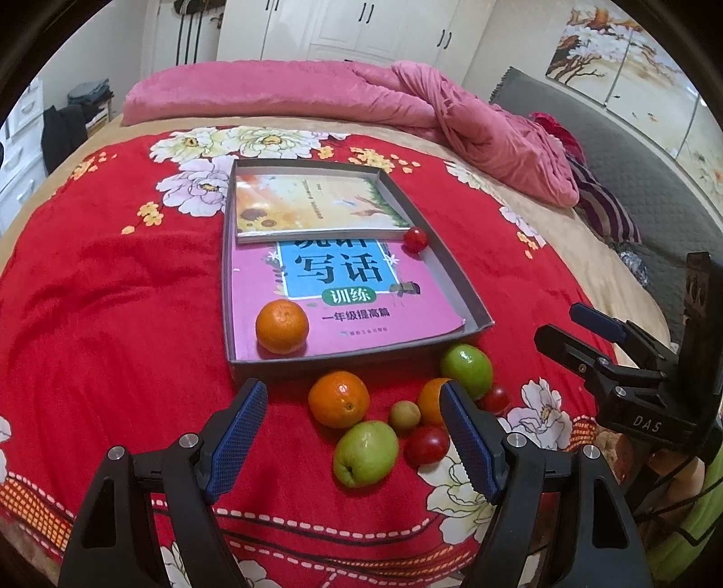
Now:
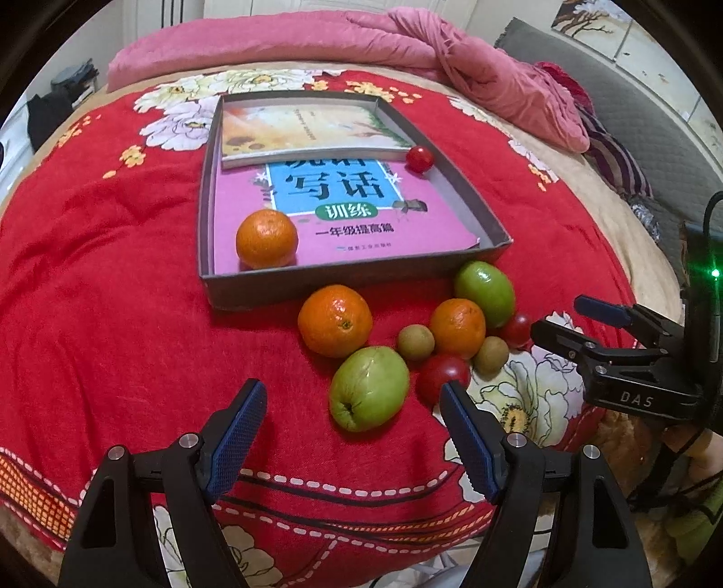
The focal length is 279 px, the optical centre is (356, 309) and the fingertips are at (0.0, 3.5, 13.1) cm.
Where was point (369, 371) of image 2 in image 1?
[367, 441]
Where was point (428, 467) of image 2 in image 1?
[413, 515]
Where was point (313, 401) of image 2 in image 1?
[320, 464]
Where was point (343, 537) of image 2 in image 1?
[342, 570]
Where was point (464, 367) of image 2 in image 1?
[445, 437]
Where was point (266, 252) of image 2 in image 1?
[283, 340]
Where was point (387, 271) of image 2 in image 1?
[384, 356]
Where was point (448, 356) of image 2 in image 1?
[431, 427]
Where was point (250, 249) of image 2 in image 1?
[268, 337]
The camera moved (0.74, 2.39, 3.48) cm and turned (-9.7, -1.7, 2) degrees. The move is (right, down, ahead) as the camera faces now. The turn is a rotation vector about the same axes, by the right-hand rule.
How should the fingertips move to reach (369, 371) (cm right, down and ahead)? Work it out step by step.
Same point in image 1: (367, 441)
Lens distortion: too large to triangulate
Depth by eye ≈ 13.4 cm
Right of the camera = (x - centre x) * depth / focal length = (369 - 356) * 13.4 / 279 = 0.6 cm
Down from the camera = (y - centre y) * depth / focal length = (371 - 309) * 13.4 / 279 = 3.0 cm
From the fingertips = (right, down, depth) - fingertips = (0.6, 3.0, 13.4) - (0.0, 3.5, 13.1) = (0.6, -0.5, 0.3) cm
Is that point where the fingertips would close? yes
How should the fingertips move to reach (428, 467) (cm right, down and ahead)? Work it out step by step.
Same point in image 1: (413, 515)
Lens distortion: too large to triangulate
Depth by eye ≈ 14.3 cm
Right of the camera ≈ 4.3 cm
Down from the camera ≈ 9.4 cm
From the fingertips = (right, down, depth) - fingertips = (4.3, 9.4, 14.3) - (0.0, 3.5, 13.1) = (4.3, 5.9, 1.2) cm
Is that point where the fingertips would close? no
